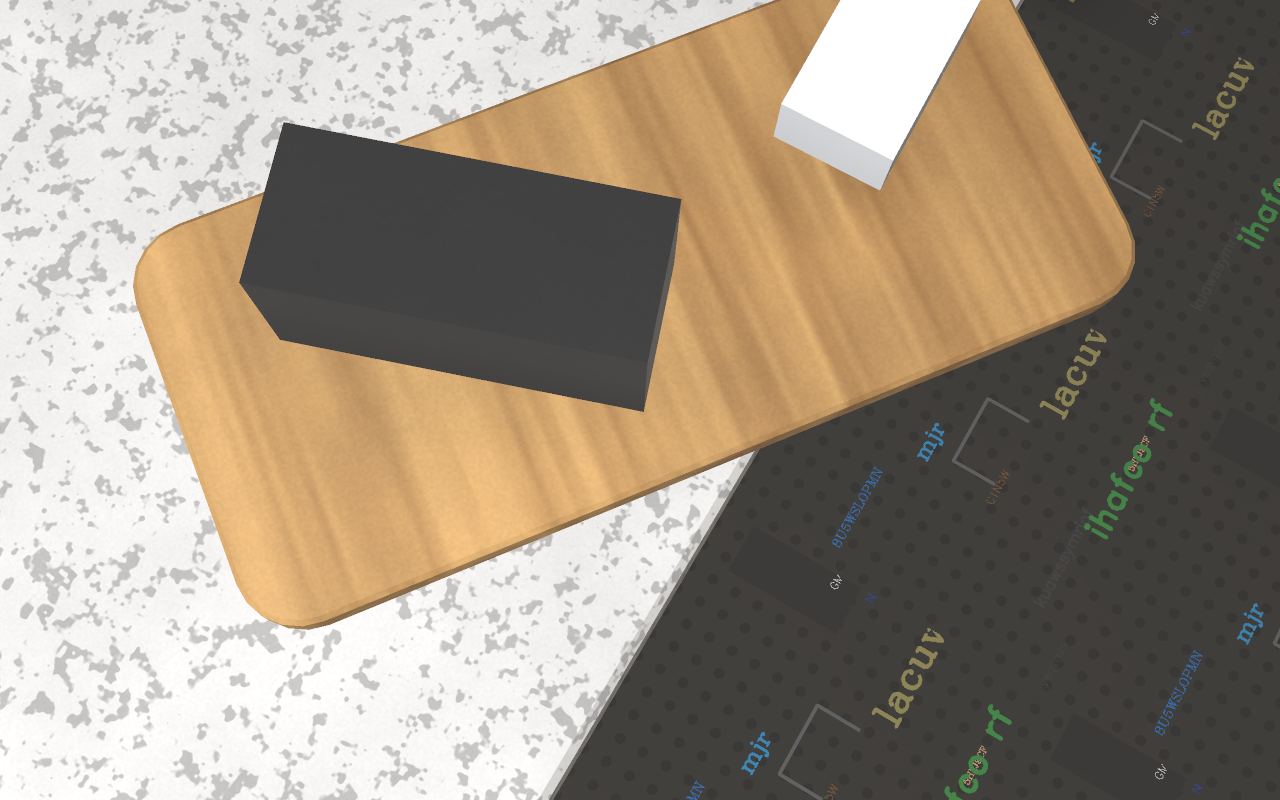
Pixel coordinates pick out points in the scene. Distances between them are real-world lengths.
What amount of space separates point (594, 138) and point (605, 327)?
60 mm

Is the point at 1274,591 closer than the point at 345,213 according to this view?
No

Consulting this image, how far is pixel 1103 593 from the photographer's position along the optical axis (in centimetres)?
115.9

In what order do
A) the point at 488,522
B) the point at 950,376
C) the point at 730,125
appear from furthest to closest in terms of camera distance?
the point at 950,376 > the point at 730,125 > the point at 488,522

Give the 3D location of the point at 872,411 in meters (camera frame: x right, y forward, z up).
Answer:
(0.174, 1.190, -0.009)

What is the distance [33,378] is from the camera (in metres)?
0.38

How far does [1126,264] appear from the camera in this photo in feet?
1.02

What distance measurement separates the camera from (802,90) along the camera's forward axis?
30.2cm

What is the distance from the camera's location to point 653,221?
0.899ft

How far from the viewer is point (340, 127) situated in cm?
39.9

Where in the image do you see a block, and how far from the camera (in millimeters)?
[463,265], 272 millimeters

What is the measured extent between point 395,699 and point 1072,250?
0.18 m

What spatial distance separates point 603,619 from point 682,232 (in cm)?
10.4

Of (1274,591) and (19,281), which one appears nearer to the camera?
(19,281)

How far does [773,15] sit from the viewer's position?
1.057 ft

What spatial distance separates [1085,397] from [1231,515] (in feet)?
0.45

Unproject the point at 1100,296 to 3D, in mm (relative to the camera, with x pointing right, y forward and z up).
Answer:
(89, 308, 20)

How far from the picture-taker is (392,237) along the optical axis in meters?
0.27
